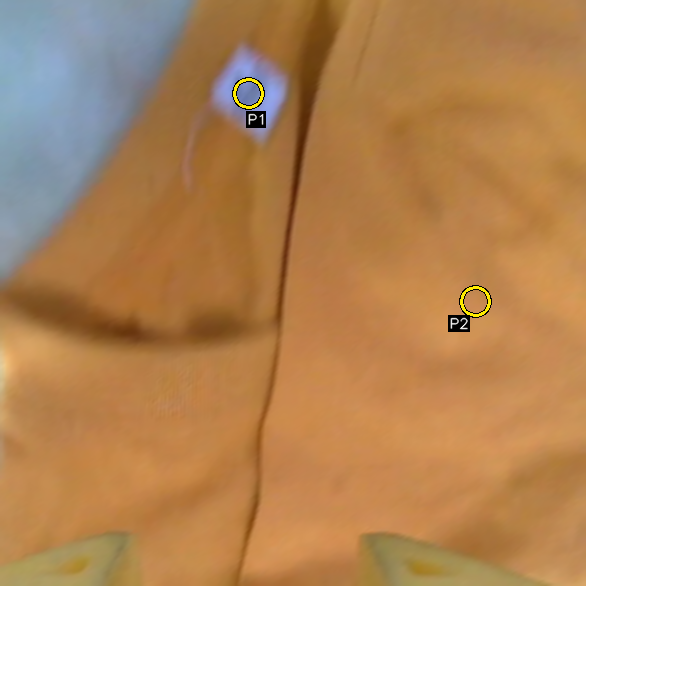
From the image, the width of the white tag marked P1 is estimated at 18 millimetres.
